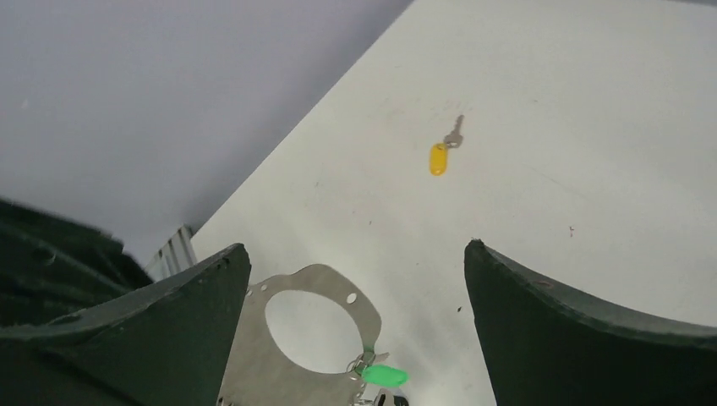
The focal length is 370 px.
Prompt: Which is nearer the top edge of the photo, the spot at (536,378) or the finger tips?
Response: the finger tips

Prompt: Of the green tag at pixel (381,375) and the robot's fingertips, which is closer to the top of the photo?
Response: the robot's fingertips

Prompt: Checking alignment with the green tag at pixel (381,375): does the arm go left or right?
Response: right

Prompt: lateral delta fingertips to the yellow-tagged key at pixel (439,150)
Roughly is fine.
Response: right 0.11 metres

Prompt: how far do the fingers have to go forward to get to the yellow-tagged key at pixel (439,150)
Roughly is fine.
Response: about 0.29 metres

